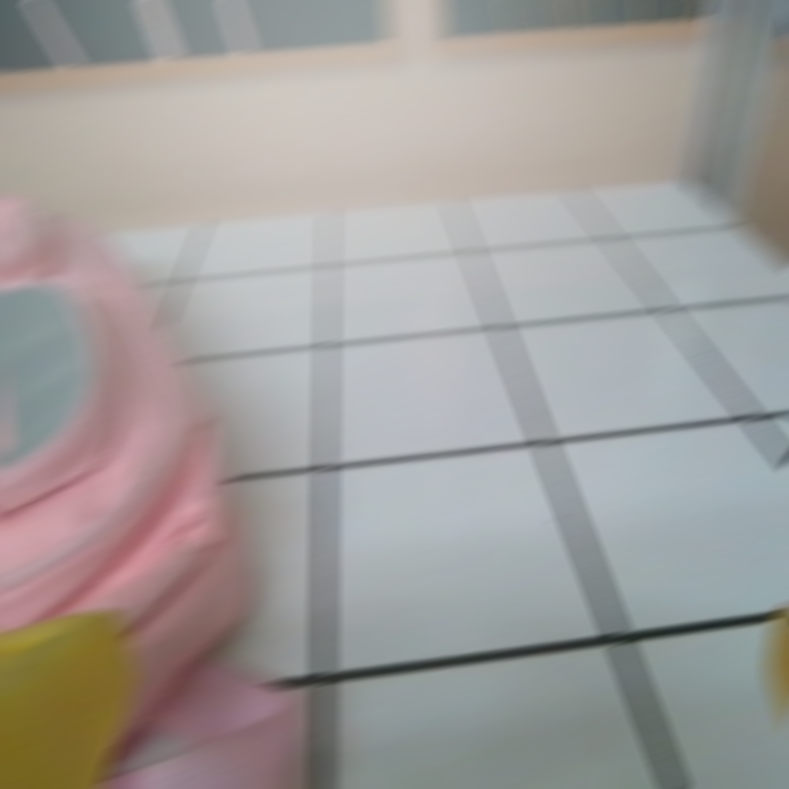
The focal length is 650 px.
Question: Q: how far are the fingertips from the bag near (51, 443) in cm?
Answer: The fingertips are 15.4 centimetres from the bag near (51, 443).

